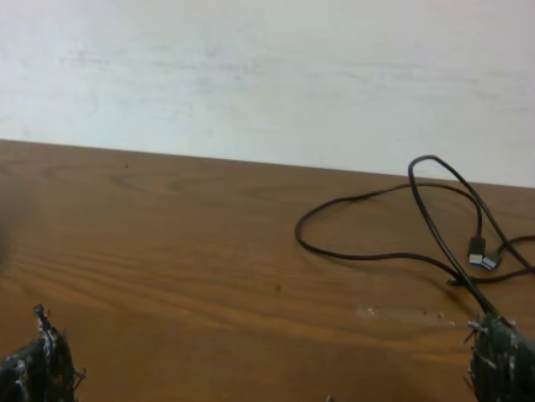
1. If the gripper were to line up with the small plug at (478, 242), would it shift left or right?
Easy: right.
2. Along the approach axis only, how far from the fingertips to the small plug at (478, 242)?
About 32.4 cm along the axis.
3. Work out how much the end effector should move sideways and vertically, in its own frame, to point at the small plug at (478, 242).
You'd move 23.6 cm right and 13.5 cm down.
